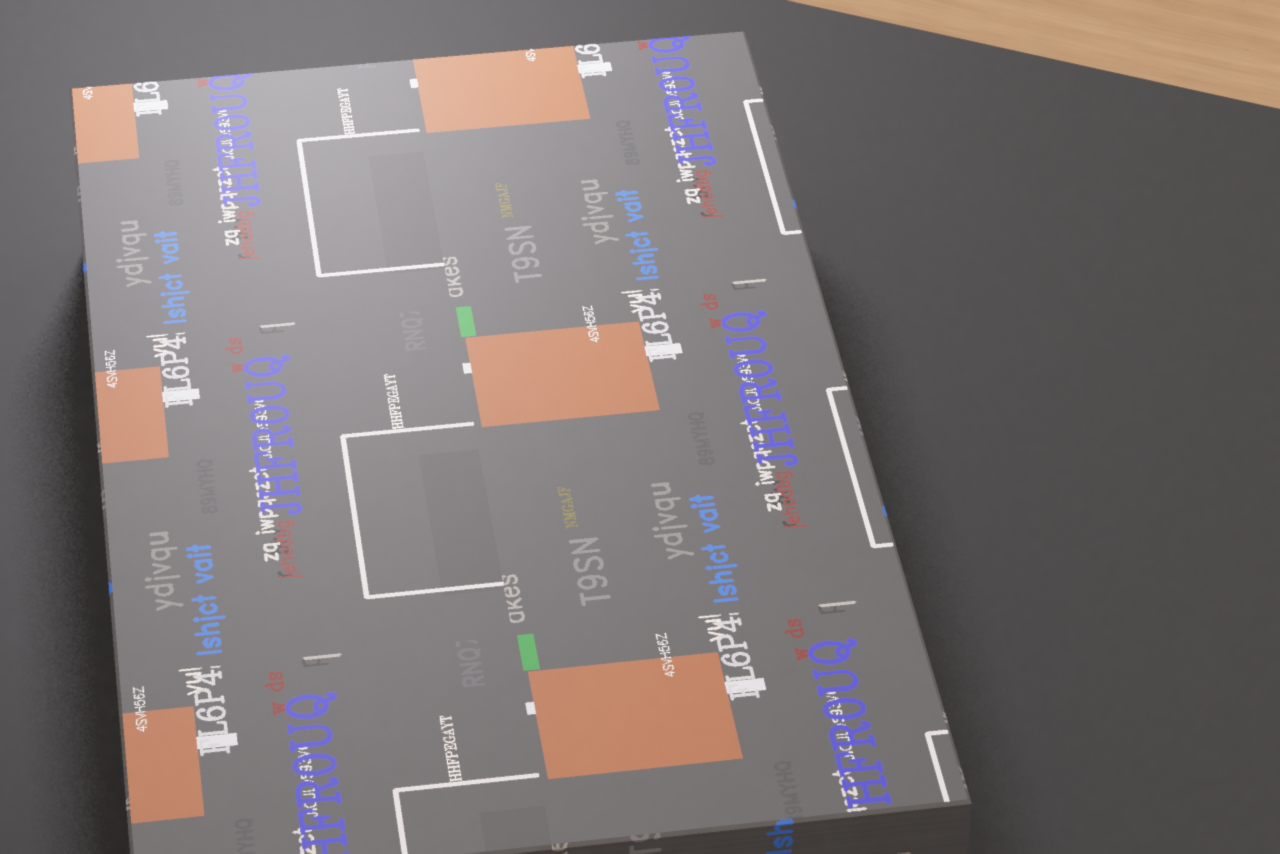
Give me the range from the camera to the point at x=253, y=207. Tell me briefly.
The depth is 1070 mm.

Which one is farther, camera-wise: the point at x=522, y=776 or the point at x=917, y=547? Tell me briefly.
The point at x=917, y=547 is more distant.

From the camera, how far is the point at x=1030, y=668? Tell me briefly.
1019 mm, roughly.

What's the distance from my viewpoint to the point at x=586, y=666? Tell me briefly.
942 mm from the camera.

